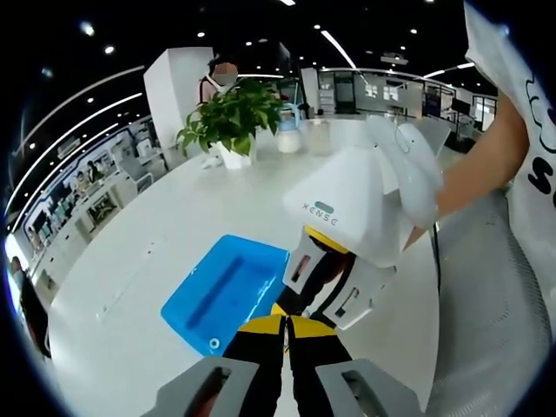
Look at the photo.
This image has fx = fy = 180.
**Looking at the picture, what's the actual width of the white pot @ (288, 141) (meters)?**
about 0.095 m

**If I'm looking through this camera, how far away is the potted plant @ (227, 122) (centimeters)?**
about 50.0 cm

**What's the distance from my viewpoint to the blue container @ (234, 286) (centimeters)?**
about 27.4 cm

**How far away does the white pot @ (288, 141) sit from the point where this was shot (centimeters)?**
about 67.7 cm

